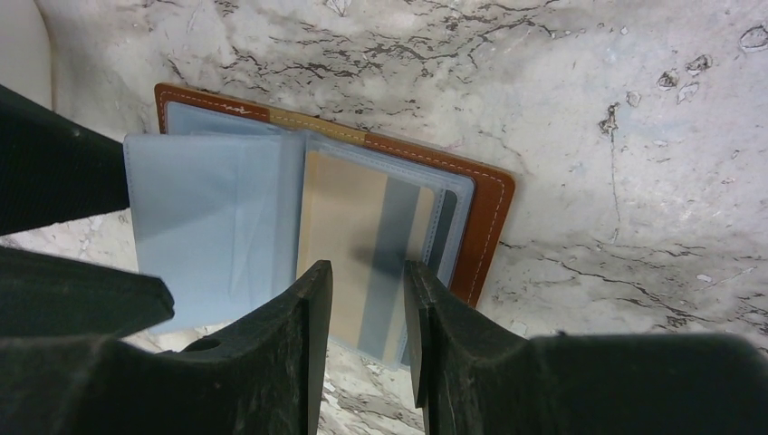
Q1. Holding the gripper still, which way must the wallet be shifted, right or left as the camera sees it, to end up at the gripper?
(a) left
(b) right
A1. b

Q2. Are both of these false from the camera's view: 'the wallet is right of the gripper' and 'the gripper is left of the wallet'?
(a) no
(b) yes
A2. b

